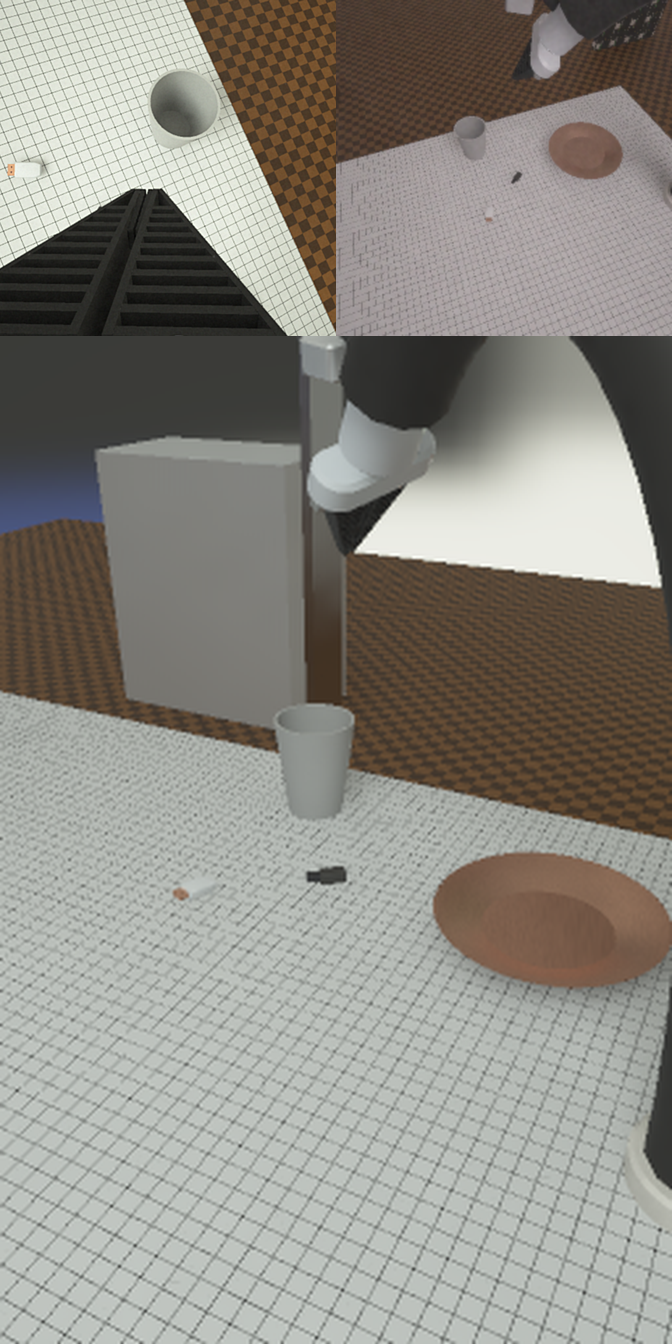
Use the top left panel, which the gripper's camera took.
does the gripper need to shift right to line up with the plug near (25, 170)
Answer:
no
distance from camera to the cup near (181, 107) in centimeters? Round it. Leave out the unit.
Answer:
41
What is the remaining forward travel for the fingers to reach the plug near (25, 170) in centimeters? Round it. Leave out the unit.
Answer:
22
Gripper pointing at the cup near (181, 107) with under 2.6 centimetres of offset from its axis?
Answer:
no
